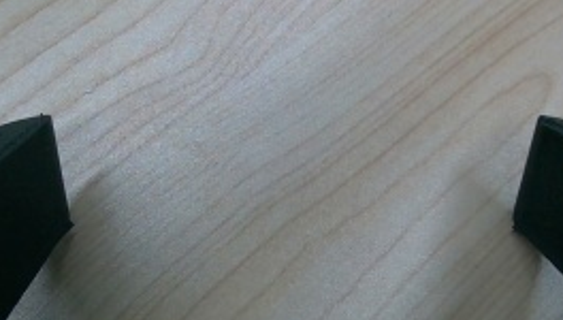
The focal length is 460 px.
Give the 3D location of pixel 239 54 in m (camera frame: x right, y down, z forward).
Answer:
(-0.010, -0.026, 0.114)

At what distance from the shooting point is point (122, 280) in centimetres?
9.4

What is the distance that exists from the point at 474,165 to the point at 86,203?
0.286 feet

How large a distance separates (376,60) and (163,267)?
2.75 inches

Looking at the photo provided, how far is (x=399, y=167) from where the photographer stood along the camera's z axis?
0.347 feet

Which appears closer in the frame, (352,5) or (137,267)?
(137,267)

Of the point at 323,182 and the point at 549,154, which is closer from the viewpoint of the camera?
the point at 549,154

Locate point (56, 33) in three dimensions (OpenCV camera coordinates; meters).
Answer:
(-0.057, -0.032, 0.113)

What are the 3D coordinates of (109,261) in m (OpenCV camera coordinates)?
(-0.036, 0.021, 0.095)

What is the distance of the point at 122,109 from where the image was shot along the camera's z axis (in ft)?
0.351

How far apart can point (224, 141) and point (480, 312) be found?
0.213 feet

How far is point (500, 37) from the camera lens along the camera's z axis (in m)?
0.119

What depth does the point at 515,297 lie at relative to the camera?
9.8 centimetres

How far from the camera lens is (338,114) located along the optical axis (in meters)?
0.109

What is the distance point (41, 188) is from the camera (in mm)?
74

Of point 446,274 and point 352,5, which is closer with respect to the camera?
point 446,274

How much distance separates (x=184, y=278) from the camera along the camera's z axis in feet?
0.312

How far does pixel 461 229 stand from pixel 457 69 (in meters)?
0.040

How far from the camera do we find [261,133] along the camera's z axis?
10.7 centimetres
